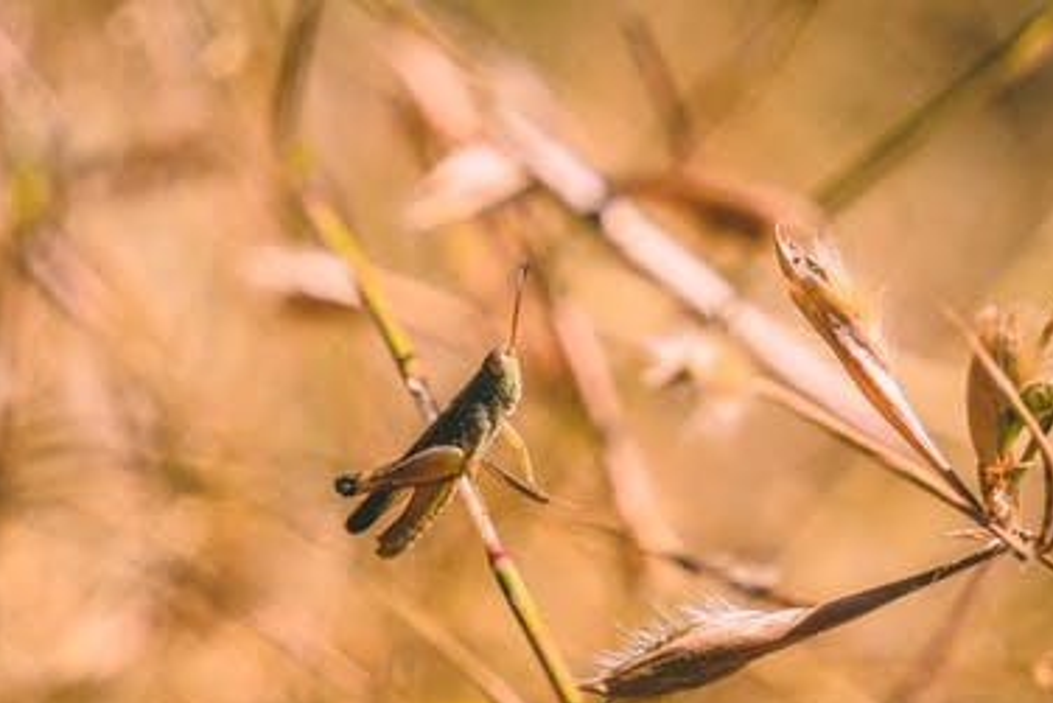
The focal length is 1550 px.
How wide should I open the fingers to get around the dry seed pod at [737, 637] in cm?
0.5 cm
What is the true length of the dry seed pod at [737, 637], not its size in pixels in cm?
3.4 cm
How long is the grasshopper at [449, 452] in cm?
2.4 cm
